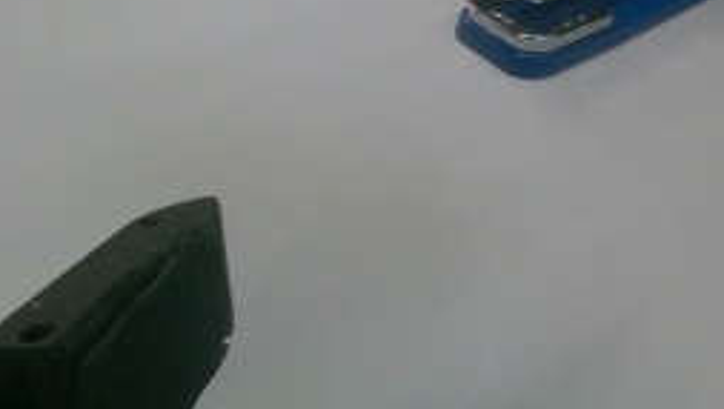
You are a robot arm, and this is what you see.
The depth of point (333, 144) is 23 cm.
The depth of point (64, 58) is 29 cm.
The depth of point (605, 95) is 24 cm.
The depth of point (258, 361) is 17 cm.
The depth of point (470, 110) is 24 cm.
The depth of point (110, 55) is 29 cm.
